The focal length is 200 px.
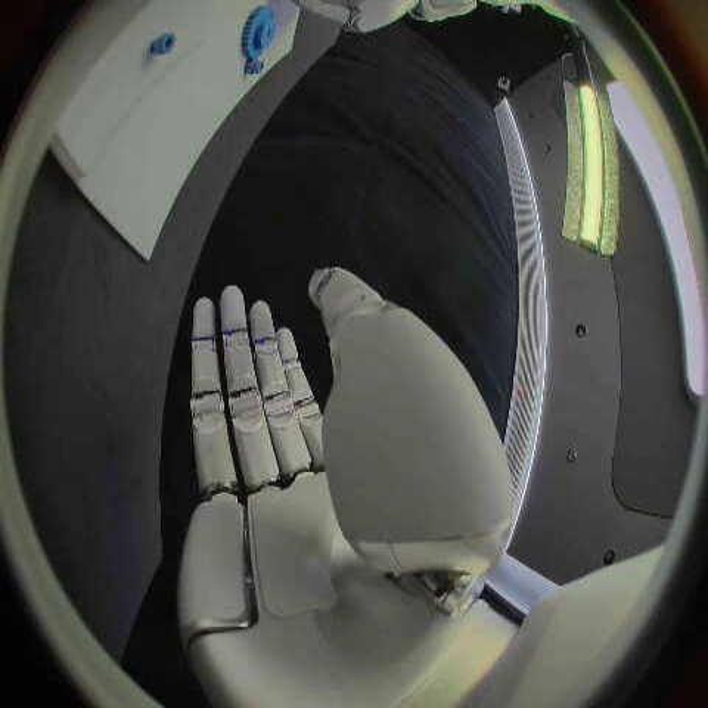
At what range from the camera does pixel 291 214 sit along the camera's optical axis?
27.6 cm

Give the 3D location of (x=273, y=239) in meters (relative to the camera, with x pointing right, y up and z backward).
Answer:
(-0.113, 0.138, -0.270)

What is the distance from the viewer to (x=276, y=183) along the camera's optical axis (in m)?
0.272

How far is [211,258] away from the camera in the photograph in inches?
9.88

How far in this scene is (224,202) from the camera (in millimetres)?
255

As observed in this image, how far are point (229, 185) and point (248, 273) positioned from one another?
14.6cm

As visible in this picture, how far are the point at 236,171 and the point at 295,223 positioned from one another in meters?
0.147

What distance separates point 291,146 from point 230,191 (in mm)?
126

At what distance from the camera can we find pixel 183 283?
0.236 metres

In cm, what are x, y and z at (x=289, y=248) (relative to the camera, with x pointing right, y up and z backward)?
(-8.8, 12.6, -27.5)

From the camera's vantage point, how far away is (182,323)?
0.242 meters

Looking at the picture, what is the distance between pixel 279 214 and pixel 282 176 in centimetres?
6.5

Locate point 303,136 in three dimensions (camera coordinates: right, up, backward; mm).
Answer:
(-84, 325, -281)

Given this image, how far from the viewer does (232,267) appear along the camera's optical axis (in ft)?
0.845

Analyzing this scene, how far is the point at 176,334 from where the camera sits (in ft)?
0.791

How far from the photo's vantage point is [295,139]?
27.8 centimetres
